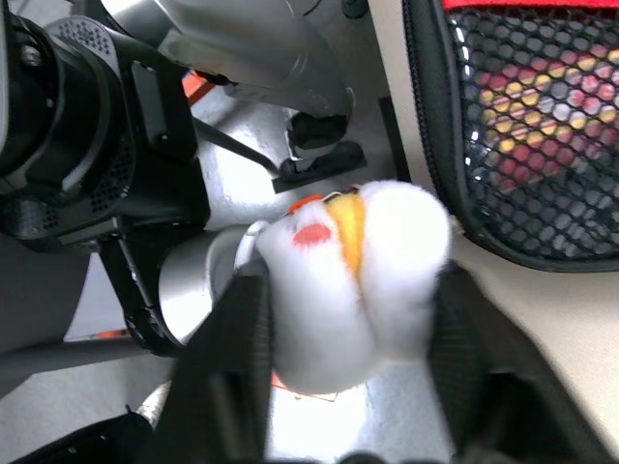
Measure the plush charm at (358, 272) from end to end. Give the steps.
True size ~ 4.2 cm
Edges: (347, 195), (374, 372)
Size in the image = sqrt((374 - 347)**2 + (372 - 195)**2) = 179 px
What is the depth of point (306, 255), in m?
0.080
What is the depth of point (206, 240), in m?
0.245
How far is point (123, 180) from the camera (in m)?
0.190
